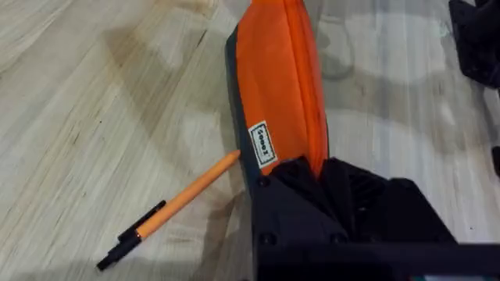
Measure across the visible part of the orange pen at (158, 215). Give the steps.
Physical span ≈ 14.5 cm
Edges: (97, 266), (239, 150)
Span in pixels = sqrt((239 - 97)^2 + (266 - 150)^2) = 183 px
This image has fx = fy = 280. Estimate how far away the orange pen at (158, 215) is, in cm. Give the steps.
Distance = focal length * physical span / span in pixels = 280 * 14.5 / 183 = 22.2 cm
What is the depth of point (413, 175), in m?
0.327
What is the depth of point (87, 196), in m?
0.224
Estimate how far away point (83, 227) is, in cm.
21.4
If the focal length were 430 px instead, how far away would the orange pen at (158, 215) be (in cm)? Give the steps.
Distance = focal length * physical span / span in pixels = 430 * 14.5 / 183 = 34.1 cm
